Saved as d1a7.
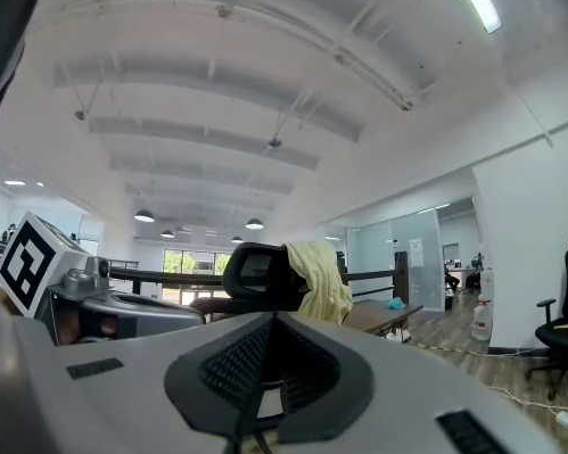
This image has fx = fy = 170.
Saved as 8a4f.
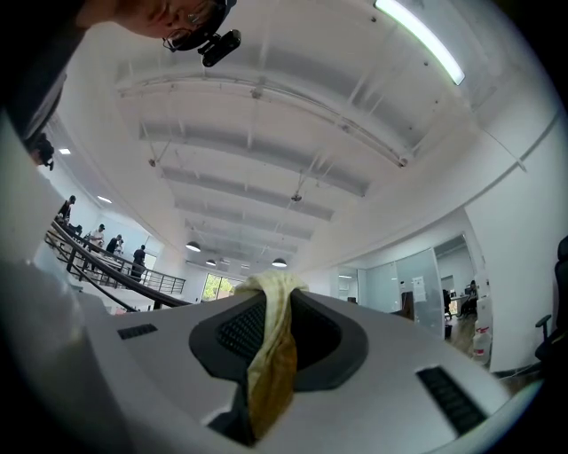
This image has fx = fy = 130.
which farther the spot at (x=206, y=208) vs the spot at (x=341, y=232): spot at (x=206, y=208)
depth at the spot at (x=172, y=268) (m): 4.94
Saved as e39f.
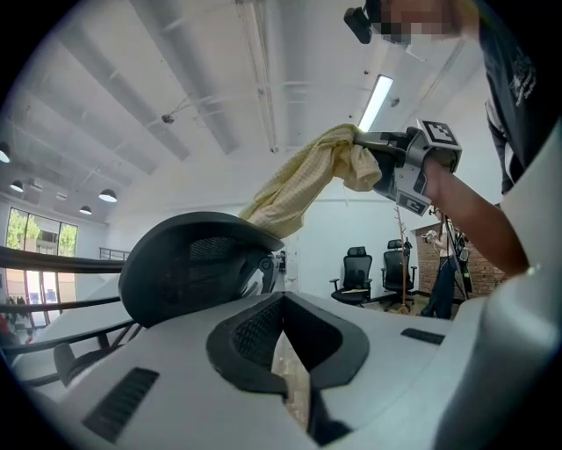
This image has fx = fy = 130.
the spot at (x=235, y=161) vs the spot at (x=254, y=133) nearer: spot at (x=254, y=133)
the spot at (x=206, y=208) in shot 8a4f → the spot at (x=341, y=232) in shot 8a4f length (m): 4.55
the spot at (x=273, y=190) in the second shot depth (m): 3.46
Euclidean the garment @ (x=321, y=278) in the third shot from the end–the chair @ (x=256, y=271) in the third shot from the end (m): 0.19
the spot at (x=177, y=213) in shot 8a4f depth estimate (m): 4.48
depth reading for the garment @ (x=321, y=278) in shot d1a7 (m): 0.30
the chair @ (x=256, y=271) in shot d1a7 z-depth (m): 0.43
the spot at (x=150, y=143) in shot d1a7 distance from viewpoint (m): 3.03
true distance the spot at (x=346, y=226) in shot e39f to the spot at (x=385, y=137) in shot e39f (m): 2.72
